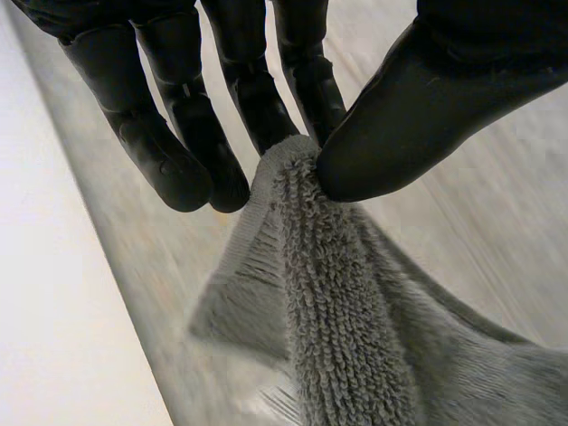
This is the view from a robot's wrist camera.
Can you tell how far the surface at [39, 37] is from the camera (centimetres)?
76.9 cm.

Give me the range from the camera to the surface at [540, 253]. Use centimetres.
The depth is 57.4 cm.

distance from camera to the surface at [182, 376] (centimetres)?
Depth: 58.6 cm.

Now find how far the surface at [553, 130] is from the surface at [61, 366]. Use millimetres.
Straight line: 891 mm.

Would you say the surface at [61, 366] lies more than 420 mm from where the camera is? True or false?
True.

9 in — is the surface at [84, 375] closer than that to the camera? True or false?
False.

